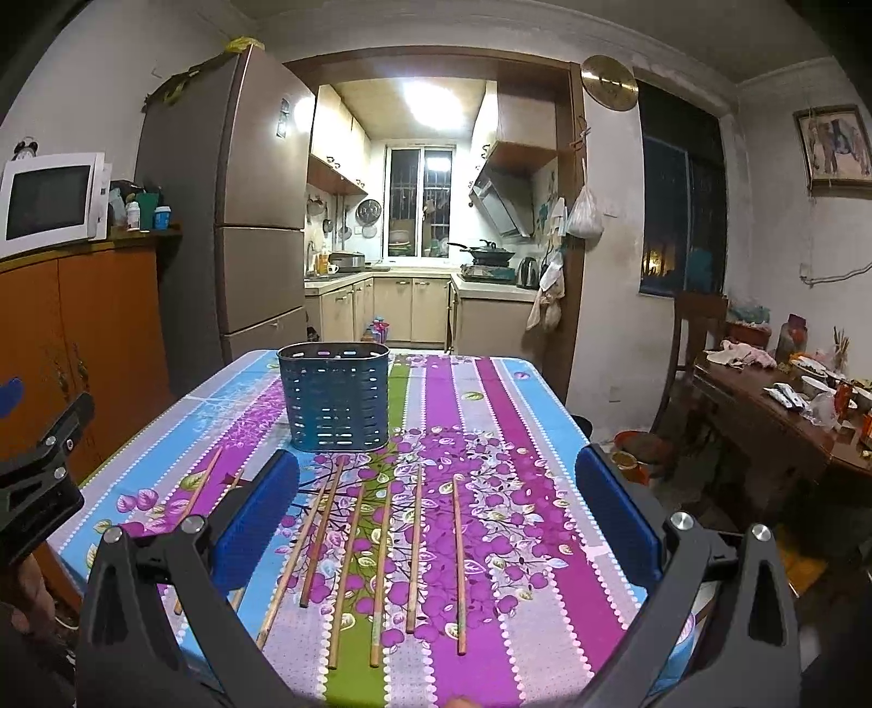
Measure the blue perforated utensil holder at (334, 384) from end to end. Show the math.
Physical span ~ 15.8 cm
Edges: (333, 342), (333, 451)
Span in pixels = 451 - 342 = 109 px
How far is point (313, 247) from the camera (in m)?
2.87
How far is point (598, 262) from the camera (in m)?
1.48
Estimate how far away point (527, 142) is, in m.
1.55
